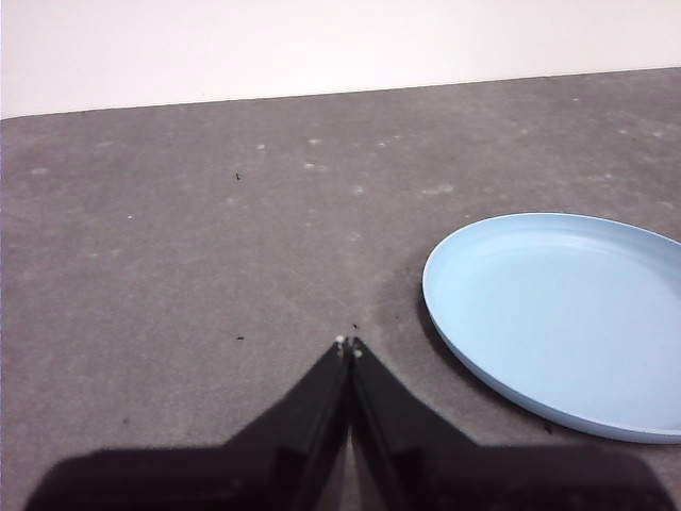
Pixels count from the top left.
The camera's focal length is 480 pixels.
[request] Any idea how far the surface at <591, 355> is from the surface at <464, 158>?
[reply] 30.5 centimeters
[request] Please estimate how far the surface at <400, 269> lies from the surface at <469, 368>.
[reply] 11.5 centimeters
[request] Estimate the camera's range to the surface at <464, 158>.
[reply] 53.8 centimeters
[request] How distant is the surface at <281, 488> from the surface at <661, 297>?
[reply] 34.2 centimeters
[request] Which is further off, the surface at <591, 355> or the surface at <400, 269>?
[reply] the surface at <400, 269>
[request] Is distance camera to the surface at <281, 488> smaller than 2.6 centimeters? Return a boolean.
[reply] false
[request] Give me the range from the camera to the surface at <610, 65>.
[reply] 82.5 centimeters
